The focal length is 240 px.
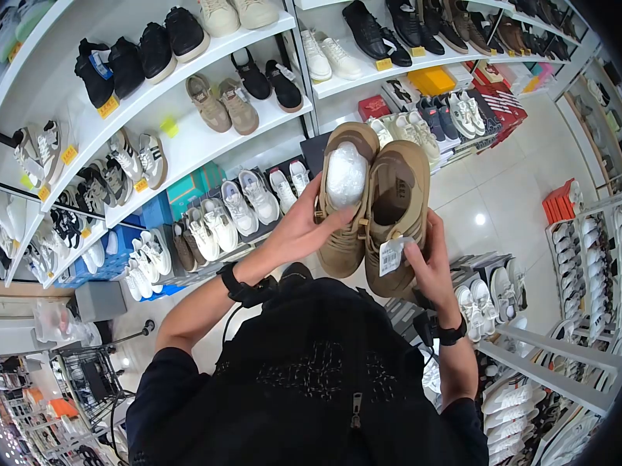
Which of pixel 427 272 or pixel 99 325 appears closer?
pixel 427 272

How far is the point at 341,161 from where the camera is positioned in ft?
0.982

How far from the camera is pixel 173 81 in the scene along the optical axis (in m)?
0.446

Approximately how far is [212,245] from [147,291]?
0.653 metres

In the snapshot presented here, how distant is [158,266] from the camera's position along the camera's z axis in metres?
1.050

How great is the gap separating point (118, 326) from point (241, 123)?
198.1 centimetres

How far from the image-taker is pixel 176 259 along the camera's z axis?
114.9 centimetres

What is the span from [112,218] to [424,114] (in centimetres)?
163.2

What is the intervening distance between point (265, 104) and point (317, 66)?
0.263m

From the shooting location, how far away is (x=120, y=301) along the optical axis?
151.6cm

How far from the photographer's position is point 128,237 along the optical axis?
47.50 inches

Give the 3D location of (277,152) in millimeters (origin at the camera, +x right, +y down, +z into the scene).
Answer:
(-220, -550, 1564)

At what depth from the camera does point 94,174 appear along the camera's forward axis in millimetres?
723

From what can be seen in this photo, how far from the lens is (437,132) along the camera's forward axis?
104.0 cm

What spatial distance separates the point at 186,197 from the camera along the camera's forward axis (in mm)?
1080

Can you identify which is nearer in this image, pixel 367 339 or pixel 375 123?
pixel 367 339

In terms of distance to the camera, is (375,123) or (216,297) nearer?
(216,297)

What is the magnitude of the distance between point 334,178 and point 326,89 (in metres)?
0.651

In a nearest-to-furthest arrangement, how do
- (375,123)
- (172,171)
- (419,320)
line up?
1. (419,320)
2. (172,171)
3. (375,123)

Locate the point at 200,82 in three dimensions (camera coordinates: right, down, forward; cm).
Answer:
(-41.7, -59.0, 72.5)

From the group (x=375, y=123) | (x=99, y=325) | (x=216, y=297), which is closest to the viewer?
(x=216, y=297)

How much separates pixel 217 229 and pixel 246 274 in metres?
0.748

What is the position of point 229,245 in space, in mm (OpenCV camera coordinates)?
(-365, 56, 1035)
